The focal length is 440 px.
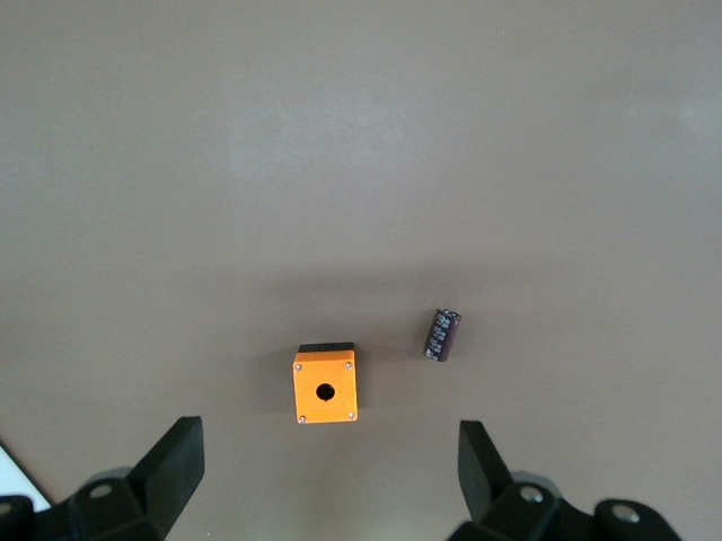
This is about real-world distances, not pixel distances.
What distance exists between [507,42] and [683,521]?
702 mm

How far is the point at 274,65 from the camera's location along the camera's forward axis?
19.84 inches

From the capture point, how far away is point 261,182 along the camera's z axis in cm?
52.8

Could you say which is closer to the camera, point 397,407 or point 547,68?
point 547,68

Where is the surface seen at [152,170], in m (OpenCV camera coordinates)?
(-0.254, -0.122, 0.523)

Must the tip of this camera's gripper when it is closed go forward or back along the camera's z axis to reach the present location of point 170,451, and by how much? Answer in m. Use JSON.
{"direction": "back", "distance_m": 0.038}

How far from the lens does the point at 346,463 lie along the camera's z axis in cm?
59.8

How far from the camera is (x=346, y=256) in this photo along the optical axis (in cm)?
54.6

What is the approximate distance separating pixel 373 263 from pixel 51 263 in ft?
1.324

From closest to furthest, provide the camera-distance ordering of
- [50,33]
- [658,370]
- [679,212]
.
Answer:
[50,33] → [679,212] → [658,370]

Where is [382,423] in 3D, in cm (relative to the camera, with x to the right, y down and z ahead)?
(2.6, 20.4, 58.9)

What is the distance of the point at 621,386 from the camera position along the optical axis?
1.917ft

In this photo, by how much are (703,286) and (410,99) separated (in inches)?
17.65

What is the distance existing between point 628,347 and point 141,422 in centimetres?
65.8

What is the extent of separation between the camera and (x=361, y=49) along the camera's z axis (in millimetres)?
502

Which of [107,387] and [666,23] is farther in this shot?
[107,387]

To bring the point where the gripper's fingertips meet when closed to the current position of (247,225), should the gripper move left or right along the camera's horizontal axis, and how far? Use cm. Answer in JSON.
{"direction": "left", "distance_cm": 13.2}

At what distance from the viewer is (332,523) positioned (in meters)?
0.615

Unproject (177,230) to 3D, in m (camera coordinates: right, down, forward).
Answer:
(-0.229, -0.052, 0.536)

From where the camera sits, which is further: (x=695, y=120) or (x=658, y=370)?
(x=658, y=370)

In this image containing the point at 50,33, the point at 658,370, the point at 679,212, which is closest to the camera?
the point at 50,33

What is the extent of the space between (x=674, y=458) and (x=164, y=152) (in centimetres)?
79.0

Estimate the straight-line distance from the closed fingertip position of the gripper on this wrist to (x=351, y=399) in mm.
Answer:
363

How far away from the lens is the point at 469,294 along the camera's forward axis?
0.558 metres

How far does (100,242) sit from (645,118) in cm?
68.3

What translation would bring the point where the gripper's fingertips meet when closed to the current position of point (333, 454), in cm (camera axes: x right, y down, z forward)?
(-3.1, 19.0, 43.2)

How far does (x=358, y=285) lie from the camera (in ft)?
1.816
